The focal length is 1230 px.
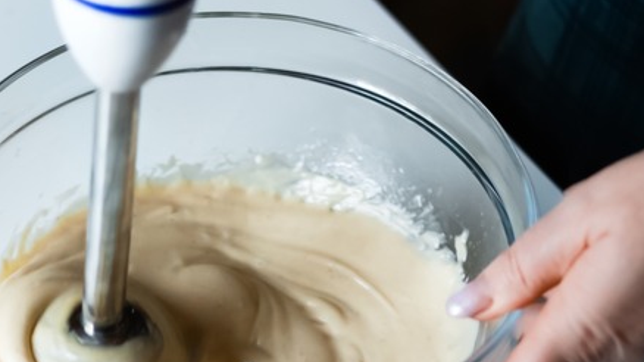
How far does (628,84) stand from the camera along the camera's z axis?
3.93 feet

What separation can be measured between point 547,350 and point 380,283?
0.53 ft

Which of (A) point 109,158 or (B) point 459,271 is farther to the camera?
(B) point 459,271

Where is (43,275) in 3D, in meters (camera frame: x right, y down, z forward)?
(-0.18, 0.06, 0.77)

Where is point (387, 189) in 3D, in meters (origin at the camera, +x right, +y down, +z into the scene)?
(0.05, 0.01, 0.92)

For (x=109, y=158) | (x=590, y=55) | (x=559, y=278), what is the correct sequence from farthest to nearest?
(x=590, y=55)
(x=559, y=278)
(x=109, y=158)

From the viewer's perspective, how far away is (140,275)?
32.0 inches

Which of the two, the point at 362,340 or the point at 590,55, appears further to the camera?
the point at 590,55

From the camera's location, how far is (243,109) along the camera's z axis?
0.94 metres

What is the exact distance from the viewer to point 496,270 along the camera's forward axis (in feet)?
2.48

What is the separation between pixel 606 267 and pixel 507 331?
7cm

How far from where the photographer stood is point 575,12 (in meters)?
1.21

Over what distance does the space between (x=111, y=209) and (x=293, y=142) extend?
30 cm

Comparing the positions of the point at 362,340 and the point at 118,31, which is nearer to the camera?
the point at 118,31

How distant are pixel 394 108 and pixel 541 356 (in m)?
0.25

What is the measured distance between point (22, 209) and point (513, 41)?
0.64 metres

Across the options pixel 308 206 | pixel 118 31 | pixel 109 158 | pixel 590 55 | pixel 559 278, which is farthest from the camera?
pixel 590 55

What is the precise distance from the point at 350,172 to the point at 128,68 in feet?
1.32

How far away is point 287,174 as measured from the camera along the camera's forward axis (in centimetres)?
93

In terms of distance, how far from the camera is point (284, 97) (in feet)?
3.07

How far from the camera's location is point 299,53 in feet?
2.99

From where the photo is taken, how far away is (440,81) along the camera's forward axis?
870 millimetres

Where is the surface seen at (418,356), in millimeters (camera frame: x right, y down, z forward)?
(62, 113, 792)
